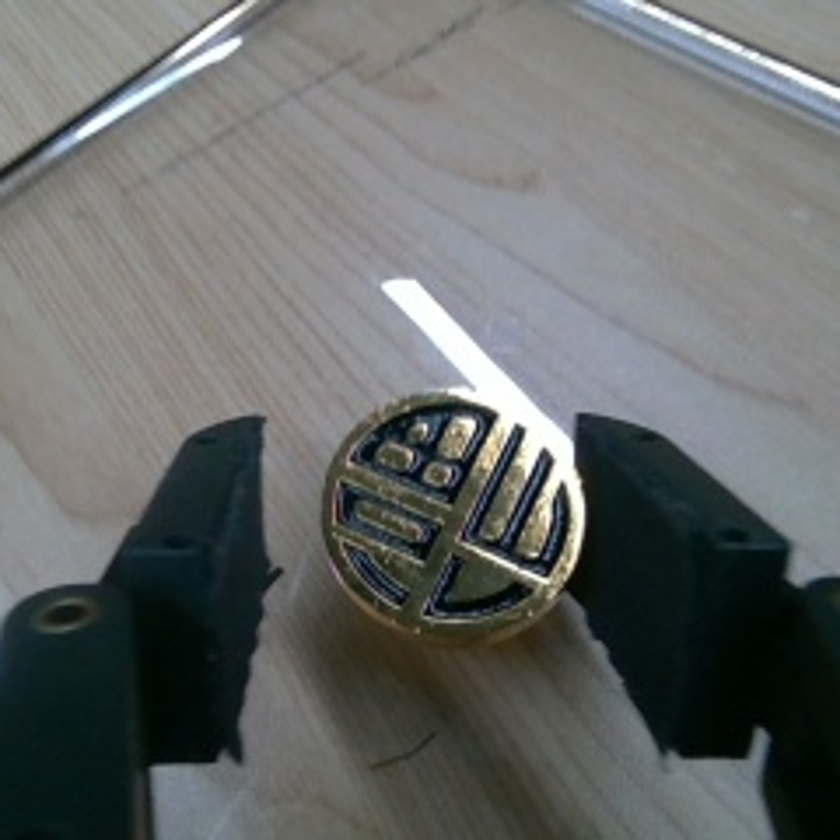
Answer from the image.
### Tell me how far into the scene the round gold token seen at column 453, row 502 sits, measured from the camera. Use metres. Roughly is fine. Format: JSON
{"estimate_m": 0.09}

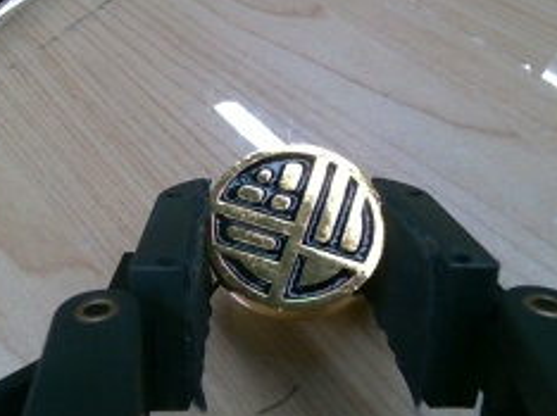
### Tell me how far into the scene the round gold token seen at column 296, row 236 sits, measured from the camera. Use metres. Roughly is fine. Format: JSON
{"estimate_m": 0.08}

